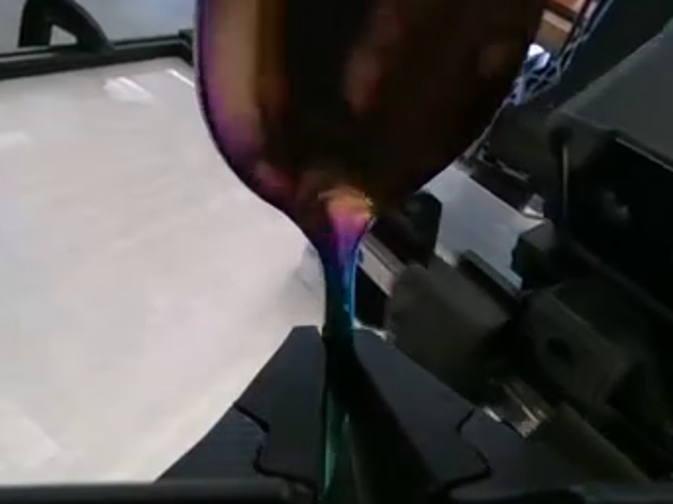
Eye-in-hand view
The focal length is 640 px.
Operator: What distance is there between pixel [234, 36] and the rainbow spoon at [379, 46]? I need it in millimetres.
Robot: 23mm
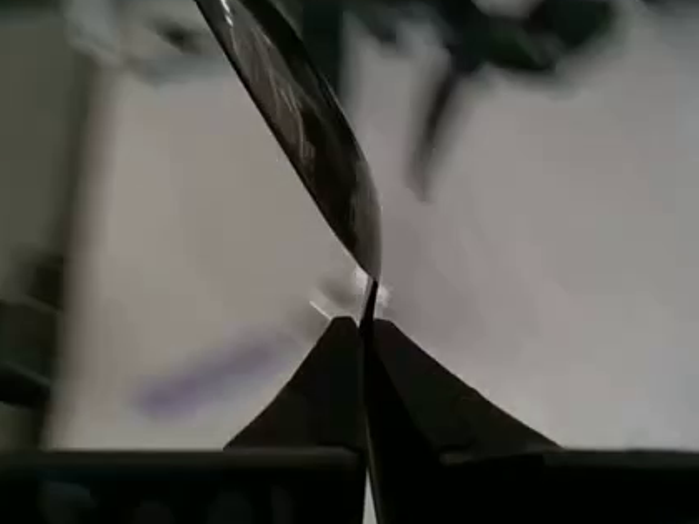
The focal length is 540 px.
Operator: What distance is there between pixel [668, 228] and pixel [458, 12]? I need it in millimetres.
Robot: 235mm
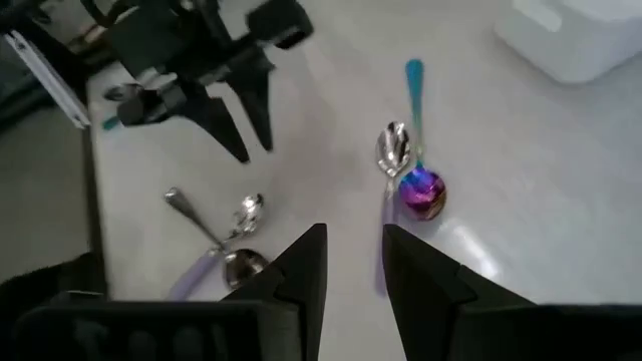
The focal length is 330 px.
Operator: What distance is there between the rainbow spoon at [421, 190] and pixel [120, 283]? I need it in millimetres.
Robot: 336mm
